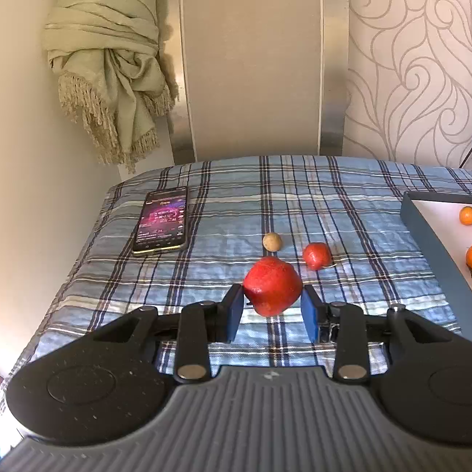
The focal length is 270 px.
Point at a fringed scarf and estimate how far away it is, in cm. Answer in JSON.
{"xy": [110, 76], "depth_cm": 36.4}
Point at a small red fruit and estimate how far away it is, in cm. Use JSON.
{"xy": [317, 256], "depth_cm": 29.1}
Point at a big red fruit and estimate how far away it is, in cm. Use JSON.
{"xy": [272, 286], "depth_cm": 14.1}
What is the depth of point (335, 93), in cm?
50.7
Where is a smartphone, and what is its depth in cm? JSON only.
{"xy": [163, 219], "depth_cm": 37.5}
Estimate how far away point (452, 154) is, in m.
0.64
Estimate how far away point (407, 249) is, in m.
0.33
